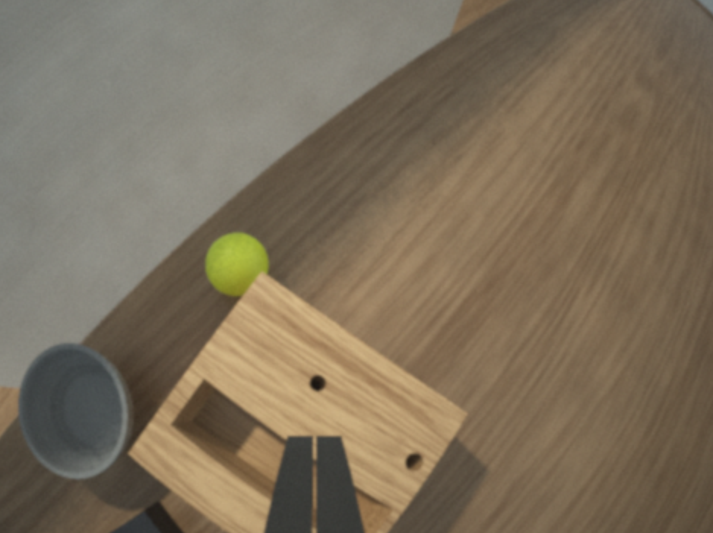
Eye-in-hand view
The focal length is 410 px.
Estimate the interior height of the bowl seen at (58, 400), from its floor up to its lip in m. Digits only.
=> 0.04
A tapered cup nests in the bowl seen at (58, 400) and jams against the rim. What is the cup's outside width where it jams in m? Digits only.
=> 0.08
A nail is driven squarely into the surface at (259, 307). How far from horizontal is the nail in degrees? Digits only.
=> 90
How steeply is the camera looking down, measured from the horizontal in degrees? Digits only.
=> 71
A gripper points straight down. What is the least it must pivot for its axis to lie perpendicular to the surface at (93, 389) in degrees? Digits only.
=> 0
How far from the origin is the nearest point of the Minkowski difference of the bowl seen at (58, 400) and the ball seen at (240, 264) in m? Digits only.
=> 0.09
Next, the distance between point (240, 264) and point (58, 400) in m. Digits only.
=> 0.17
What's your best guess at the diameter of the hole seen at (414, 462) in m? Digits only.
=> 0.01
